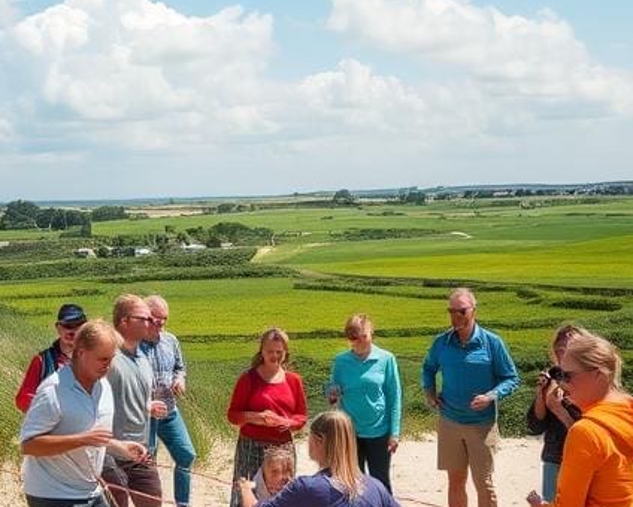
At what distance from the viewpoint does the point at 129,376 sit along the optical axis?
20.0ft

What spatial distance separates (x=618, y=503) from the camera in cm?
390

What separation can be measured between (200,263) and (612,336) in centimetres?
3141

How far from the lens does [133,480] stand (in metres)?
6.09

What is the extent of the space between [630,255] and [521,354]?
30.9 meters

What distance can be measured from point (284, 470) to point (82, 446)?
1084mm

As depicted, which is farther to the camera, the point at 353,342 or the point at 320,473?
the point at 353,342

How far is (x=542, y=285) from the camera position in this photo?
1448 inches

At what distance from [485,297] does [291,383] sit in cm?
2909

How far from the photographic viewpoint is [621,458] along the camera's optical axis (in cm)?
391

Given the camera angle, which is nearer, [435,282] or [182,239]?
[435,282]

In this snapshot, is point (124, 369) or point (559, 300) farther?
point (559, 300)

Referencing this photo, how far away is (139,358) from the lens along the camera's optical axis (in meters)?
6.44

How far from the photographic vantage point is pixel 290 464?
4.79 m

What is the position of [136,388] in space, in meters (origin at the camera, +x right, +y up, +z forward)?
(-1.27, -0.96, 6.15)

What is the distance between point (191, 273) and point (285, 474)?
1633 inches

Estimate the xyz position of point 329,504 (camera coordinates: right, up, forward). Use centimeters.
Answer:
(5, -105, 368)

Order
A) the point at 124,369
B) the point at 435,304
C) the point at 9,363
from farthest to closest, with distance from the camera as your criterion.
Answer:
the point at 435,304
the point at 9,363
the point at 124,369

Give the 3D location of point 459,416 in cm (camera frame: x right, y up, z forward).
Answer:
(106, -125, 688)

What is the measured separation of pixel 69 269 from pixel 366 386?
144ft

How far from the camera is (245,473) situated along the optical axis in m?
6.39

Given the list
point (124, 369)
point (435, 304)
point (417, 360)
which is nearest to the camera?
point (124, 369)

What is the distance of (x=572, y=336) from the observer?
186 inches
